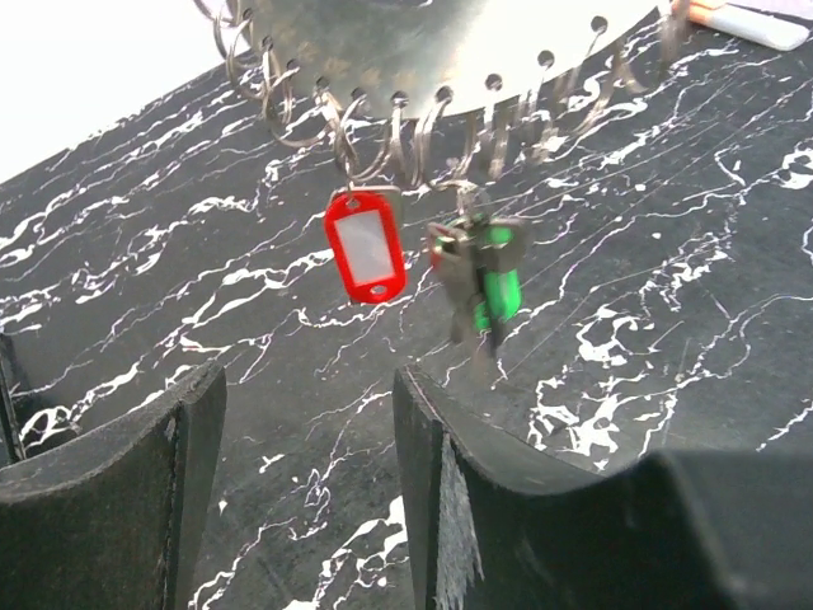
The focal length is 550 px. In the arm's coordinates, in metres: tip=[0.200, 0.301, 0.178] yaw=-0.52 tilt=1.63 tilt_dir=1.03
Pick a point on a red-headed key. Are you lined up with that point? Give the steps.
Red-headed key: at (362, 219)
Where the gripper would land if lowered straight down: (400, 570)
Error right in the picture ≈ 0.021 m (measured parallel to the ground, though from here the point appears left of the landing spot)
Error up in the picture ≈ 0.043 m
Picture right, in the arm's axes = (cos(yaw), sin(yaw)) = (cos(-0.52), sin(-0.52)) = (0.868, -0.497)
Picture up, in the arm's axes = (-sin(yaw), cos(yaw)) = (0.497, 0.868)
Move = error right · picture right + error up · picture up = 0.021 · (0.868, -0.497) + 0.043 · (0.497, 0.868) = (0.040, 0.027) m
Goal = tip + move = (0.200, 0.301) + (0.040, 0.027) = (0.240, 0.328) m
Distance to move = √(0.040² + 0.027²) = 0.048 m
Lined up (within 0.02 m)? 0.048 ≥ 0.02, so no
